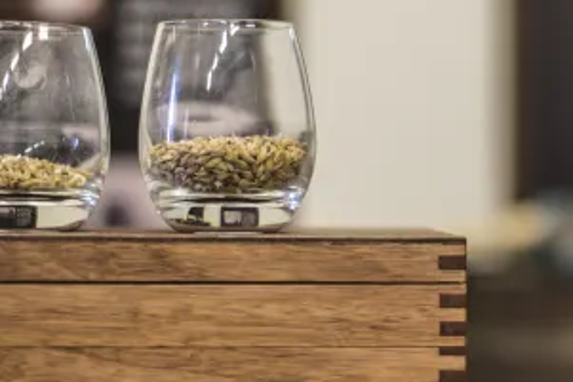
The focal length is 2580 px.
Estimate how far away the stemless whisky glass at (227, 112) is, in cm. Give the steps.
Edges: (229, 20), (229, 231)
True span ≈ 9.4 cm
Span in the image = 231 − 20 = 211 px
Depth = focal length × true span ÷ span in the image = 2580 × 9.4 ÷ 211 = 114.9 cm
